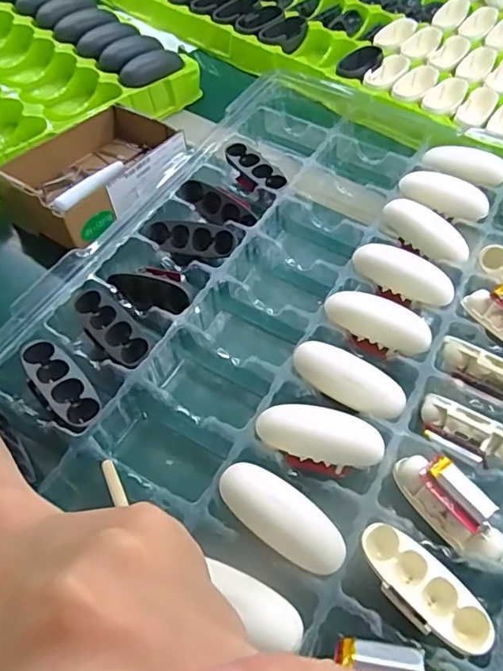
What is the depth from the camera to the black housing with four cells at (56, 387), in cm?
28.7
